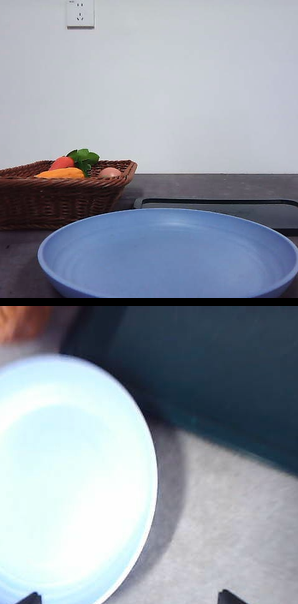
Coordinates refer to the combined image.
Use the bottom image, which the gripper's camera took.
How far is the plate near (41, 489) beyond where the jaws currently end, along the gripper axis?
Still 186 mm.
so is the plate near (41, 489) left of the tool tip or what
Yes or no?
Yes.
